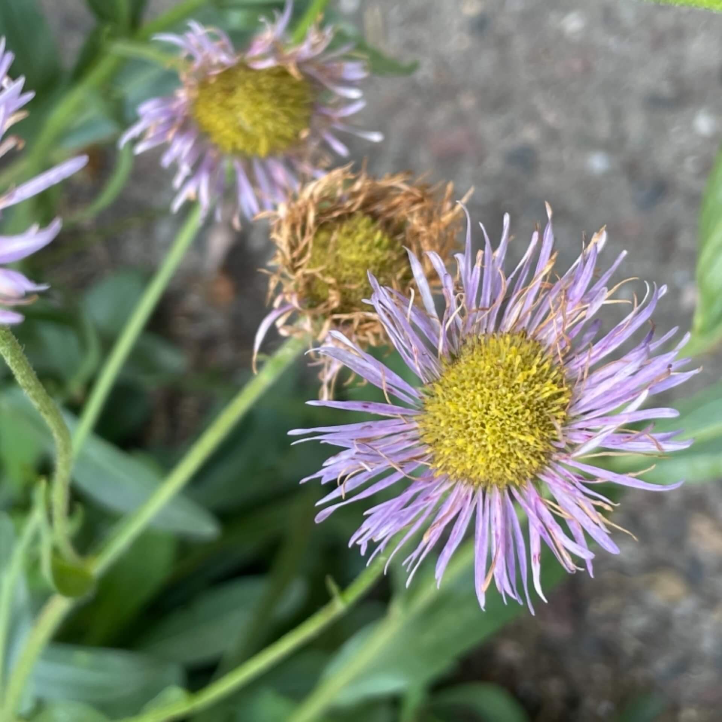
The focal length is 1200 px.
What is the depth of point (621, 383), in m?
0.12
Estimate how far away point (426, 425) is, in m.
0.12
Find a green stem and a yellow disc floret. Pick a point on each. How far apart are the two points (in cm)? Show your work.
Green stem: at (135, 328), depth ~ 14.0 cm
Yellow disc floret: at (495, 411), depth ~ 11.9 cm
Offset in the image plane ~ 4.1 cm
Depth offset = 14.0 - 11.9 = 2.1 cm
Distance = sqrt(offset in the image plane**2 + depth offset**2) = sqrt(4.1**2 + 2.1**2) = 4.6 cm
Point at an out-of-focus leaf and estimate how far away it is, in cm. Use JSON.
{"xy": [426, 630], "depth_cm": 15.4}
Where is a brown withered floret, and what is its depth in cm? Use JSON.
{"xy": [352, 251], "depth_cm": 12.6}
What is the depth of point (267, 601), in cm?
18.5
